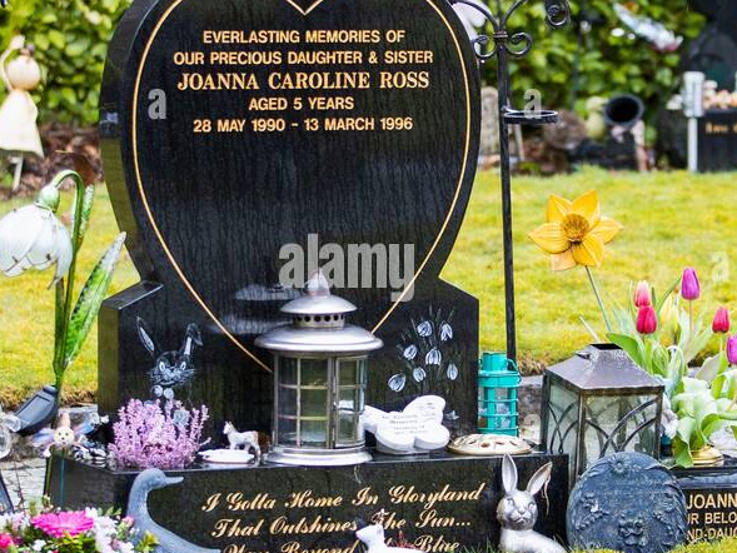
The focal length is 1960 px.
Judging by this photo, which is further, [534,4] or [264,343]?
[534,4]

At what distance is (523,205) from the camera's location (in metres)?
12.4

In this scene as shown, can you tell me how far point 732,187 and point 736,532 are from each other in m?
5.99

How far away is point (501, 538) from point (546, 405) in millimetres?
682

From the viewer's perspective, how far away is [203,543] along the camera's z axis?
277 inches

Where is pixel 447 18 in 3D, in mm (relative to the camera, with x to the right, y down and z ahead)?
(307, -1008, 7673)

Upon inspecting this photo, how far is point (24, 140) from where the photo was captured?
1258 cm

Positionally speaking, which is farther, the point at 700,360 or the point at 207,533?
the point at 700,360

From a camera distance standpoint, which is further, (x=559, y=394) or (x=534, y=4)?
(x=534, y=4)

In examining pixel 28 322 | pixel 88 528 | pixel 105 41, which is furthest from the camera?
pixel 105 41

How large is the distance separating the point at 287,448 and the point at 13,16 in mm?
7095

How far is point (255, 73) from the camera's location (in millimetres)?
7416

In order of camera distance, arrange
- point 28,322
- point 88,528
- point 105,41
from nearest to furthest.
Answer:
point 88,528
point 28,322
point 105,41

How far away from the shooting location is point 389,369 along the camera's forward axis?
7643 millimetres

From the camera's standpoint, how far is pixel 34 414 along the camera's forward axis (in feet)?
24.6

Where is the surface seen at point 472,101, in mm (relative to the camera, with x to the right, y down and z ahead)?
(411, -691, 7779)

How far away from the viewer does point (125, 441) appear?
7.12 m

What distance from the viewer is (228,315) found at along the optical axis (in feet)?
24.4

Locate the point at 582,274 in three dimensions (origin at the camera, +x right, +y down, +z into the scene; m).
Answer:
(1.21, -0.01, 11.06)

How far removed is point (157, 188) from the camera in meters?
7.31

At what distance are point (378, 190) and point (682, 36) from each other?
27.2ft

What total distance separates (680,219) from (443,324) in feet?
15.5

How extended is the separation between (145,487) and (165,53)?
63.3 inches
